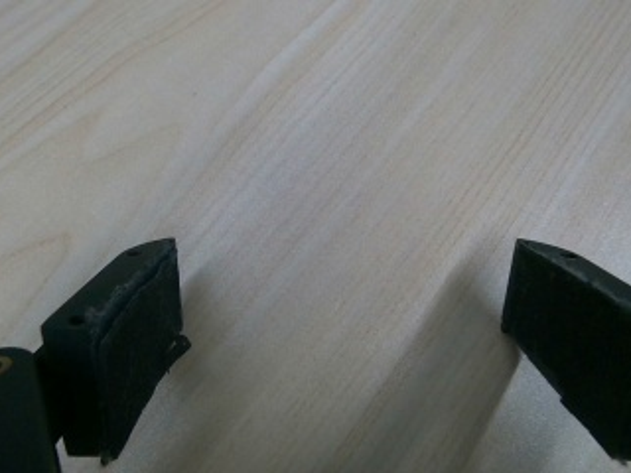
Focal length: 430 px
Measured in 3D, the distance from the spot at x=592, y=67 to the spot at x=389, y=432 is 12.6 cm.
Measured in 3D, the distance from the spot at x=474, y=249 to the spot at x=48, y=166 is 11.9 cm.
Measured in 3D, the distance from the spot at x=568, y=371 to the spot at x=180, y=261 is 8.8 cm.
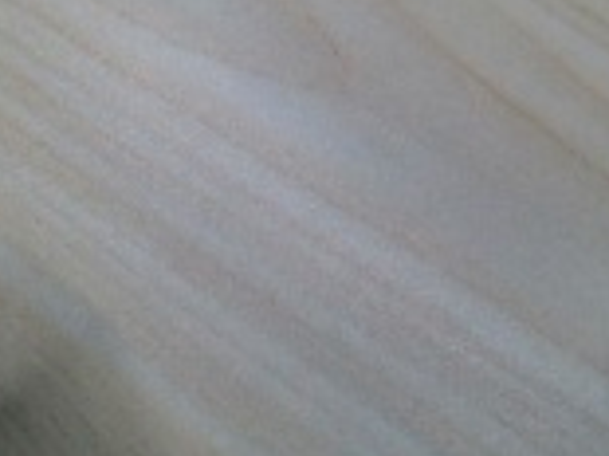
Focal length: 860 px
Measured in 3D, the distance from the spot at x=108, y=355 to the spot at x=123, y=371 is 0.3 cm.
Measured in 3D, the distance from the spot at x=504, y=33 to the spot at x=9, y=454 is 8.7 cm.
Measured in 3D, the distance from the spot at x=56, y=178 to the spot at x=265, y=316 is 3.4 cm.
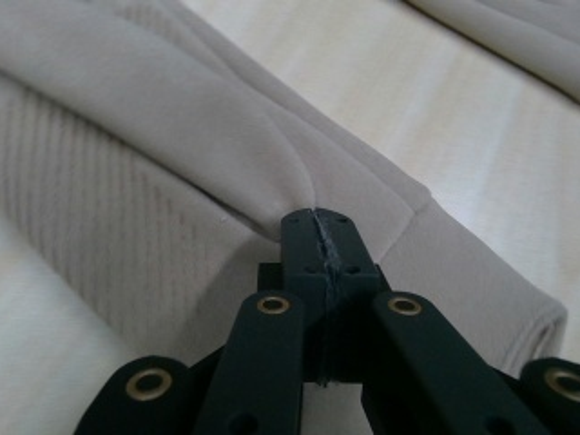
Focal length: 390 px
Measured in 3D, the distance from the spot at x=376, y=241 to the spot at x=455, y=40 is 11.6 cm.
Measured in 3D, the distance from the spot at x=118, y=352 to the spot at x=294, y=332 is 7.2 cm.
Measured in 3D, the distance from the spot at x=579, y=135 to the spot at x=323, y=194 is 13.4 cm.
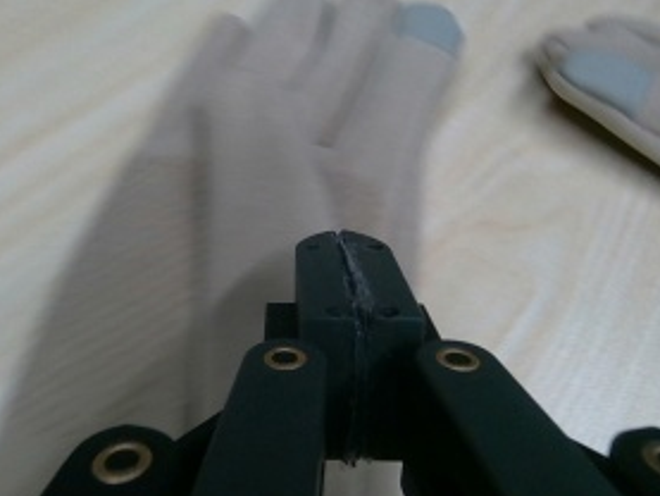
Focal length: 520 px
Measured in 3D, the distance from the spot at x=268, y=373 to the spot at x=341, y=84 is 12.9 cm.
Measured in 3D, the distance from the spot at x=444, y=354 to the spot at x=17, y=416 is 10.1 cm.
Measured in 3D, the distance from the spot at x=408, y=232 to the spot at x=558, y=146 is 6.6 cm.
